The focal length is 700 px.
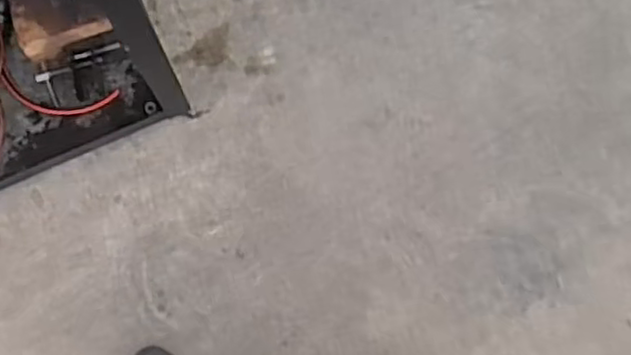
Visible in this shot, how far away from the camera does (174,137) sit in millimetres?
1458

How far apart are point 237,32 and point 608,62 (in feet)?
2.562

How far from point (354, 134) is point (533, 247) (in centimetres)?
43.3

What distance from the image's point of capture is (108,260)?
1423mm

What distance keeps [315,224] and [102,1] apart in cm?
64.8

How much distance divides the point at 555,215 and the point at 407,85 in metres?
0.403

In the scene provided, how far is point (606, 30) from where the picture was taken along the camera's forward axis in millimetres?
1526

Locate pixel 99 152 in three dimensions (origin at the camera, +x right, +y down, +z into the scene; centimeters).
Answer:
(-45.6, -5.3, 143.5)

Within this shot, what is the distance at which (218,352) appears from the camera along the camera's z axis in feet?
4.640

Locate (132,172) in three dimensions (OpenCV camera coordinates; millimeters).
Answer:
(-388, -11, 1446)

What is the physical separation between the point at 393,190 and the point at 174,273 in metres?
0.486

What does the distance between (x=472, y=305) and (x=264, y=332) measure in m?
0.426

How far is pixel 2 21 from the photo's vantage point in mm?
1417

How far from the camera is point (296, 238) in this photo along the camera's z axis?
1450mm

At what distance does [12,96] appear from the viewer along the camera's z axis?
4.577 feet

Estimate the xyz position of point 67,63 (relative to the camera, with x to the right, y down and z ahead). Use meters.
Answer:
(-0.518, -0.238, 1.413)

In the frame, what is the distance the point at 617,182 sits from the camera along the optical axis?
58.48 inches

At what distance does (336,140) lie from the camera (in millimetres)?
1466
